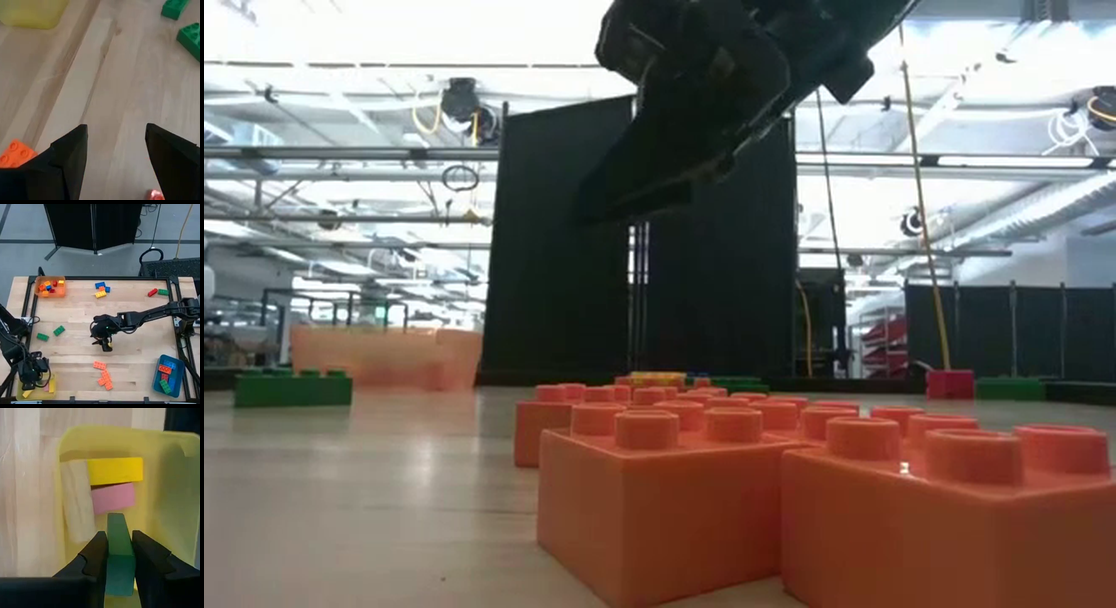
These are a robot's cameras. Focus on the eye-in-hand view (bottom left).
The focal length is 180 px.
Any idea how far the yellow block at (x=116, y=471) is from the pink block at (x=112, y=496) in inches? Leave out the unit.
1.0

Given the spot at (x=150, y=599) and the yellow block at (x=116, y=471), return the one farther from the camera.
yellow block at (x=116, y=471)

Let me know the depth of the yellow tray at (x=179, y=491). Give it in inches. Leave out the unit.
7.0

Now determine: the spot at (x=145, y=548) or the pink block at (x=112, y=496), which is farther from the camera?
pink block at (x=112, y=496)

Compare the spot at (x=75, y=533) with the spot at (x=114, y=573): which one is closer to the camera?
spot at (x=114, y=573)

